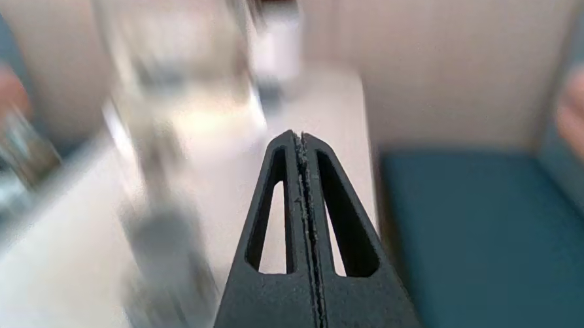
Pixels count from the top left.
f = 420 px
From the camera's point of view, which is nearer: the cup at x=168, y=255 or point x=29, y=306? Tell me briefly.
The cup at x=168, y=255, by the look of it.

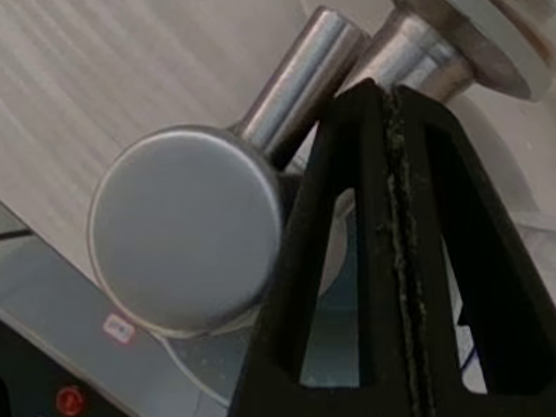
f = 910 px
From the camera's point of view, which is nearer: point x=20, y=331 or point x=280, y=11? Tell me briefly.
Point x=280, y=11, by the look of it.

